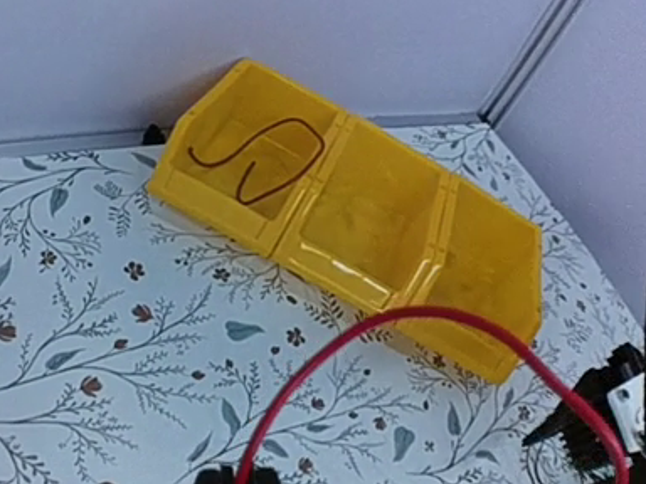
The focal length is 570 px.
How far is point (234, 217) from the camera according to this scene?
1.549ft

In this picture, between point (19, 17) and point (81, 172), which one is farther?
point (81, 172)

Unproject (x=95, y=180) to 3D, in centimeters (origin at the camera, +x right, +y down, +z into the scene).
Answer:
(-20.3, -5.4, 48.1)

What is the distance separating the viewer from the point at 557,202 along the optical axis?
33.27 inches

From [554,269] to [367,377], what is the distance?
343mm

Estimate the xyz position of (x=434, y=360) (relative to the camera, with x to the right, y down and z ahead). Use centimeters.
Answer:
(10.4, 10.9, 51.8)

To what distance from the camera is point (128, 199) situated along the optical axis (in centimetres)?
48.4

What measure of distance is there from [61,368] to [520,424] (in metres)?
0.409

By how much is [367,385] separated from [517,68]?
0.593 m

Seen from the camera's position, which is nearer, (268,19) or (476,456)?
(476,456)

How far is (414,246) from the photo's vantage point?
0.521 meters

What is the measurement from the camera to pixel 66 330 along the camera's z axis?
0.386 meters

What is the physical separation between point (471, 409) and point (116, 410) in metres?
0.309

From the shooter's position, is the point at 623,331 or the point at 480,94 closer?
the point at 623,331

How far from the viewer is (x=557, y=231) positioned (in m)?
0.749

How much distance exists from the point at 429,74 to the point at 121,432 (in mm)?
602

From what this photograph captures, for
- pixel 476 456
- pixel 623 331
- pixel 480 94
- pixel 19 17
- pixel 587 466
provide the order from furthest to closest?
1. pixel 480 94
2. pixel 623 331
3. pixel 476 456
4. pixel 19 17
5. pixel 587 466

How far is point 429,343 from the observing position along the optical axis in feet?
1.613

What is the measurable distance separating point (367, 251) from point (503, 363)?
6.76 inches

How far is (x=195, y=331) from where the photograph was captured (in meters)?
0.435

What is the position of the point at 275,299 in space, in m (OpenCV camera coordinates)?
(-0.040, 0.049, 0.485)

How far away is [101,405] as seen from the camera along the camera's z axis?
36.5cm

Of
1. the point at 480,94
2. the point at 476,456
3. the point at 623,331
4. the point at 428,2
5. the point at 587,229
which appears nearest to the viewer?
the point at 476,456
